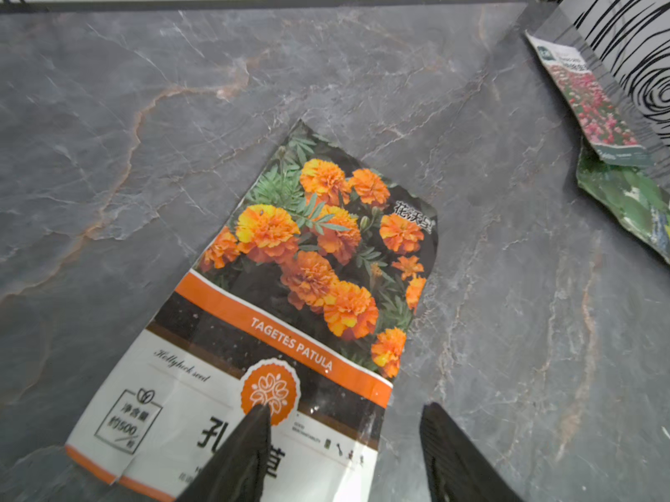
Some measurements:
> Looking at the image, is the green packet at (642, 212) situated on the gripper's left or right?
right
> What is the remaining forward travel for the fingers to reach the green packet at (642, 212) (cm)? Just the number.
20.4
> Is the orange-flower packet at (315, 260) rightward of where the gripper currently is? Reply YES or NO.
NO
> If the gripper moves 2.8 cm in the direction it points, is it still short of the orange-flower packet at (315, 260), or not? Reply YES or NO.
YES
